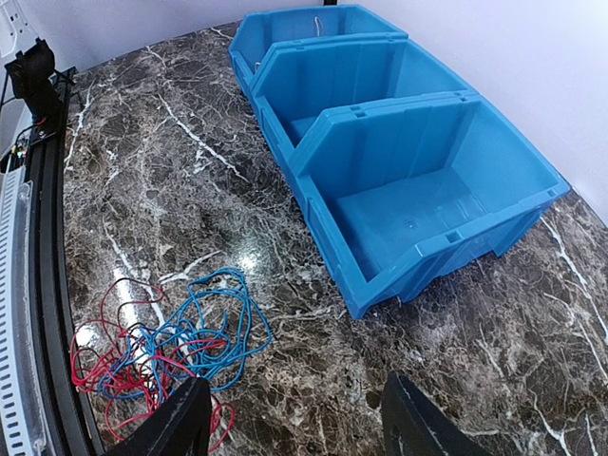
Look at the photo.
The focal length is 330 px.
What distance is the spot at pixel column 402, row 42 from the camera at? Its depth is about 389 mm.
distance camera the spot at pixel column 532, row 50 That's 391 mm.
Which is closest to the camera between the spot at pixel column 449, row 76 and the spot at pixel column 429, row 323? The spot at pixel column 429, row 323, I think.
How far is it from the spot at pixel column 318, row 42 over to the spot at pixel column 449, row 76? Estimated: 170 mm.
